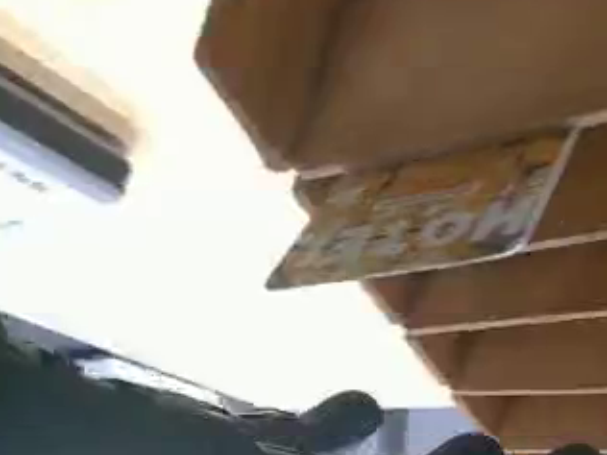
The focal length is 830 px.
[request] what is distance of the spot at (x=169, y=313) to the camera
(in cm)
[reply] 58.6
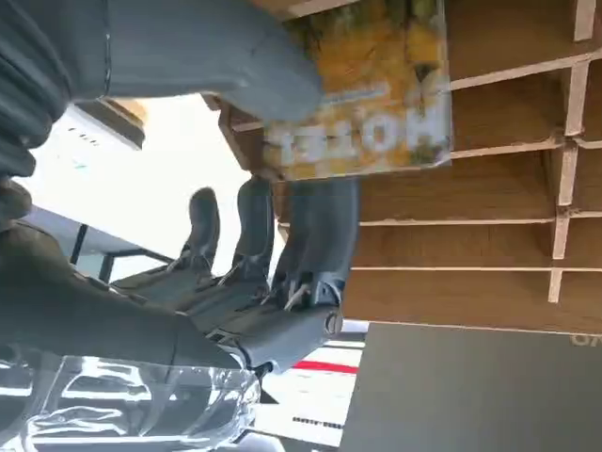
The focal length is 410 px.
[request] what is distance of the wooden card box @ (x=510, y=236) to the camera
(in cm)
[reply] 16.2
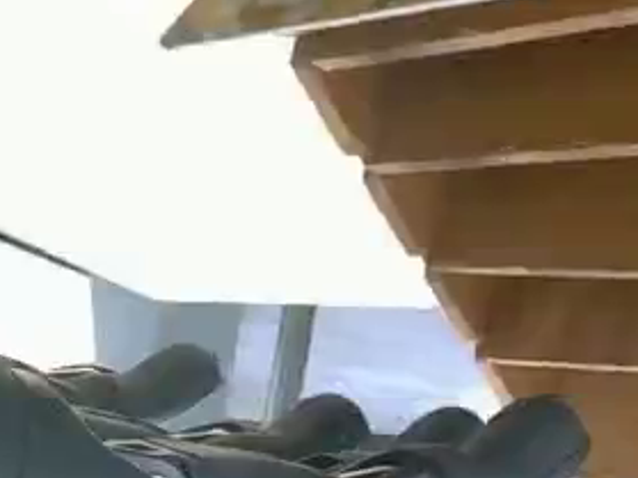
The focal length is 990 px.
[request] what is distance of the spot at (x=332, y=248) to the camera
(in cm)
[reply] 58.4
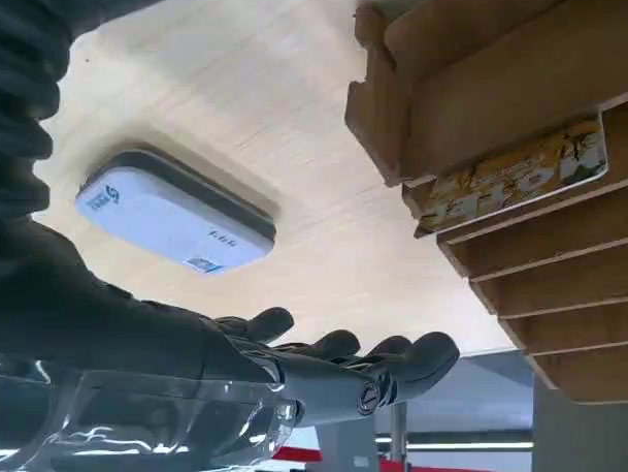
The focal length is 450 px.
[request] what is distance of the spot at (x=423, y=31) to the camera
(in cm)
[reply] 16.7
